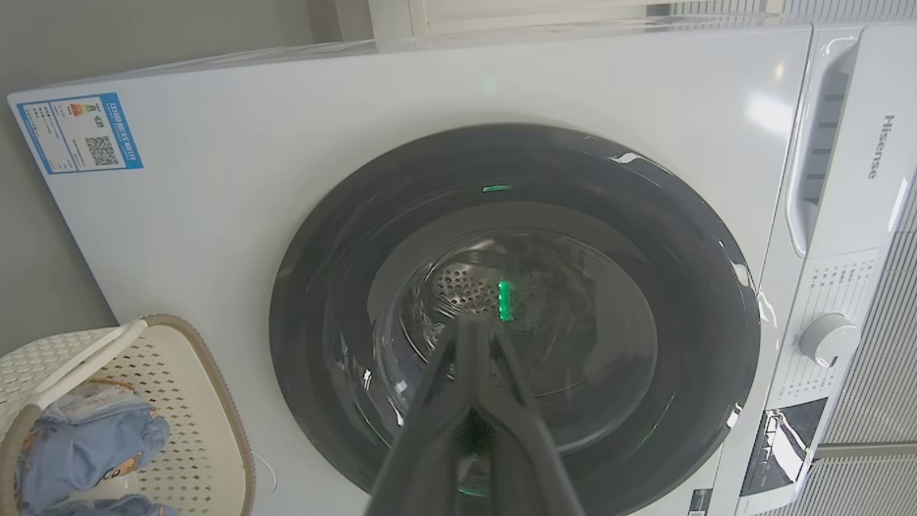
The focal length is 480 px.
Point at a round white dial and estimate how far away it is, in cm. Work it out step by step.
Pixel: (829, 337)
Edge pixels: (813, 360), (846, 319)
Size in the image = √((846 − 813)² + (360 − 319)²) = 53 px
True size ≈ 5.3 cm
Depth = focal length × true size ÷ size in the image = 480 × 5.3 ÷ 53 = 48.0 cm
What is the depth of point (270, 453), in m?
0.62
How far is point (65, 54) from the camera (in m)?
0.50
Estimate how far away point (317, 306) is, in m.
0.47
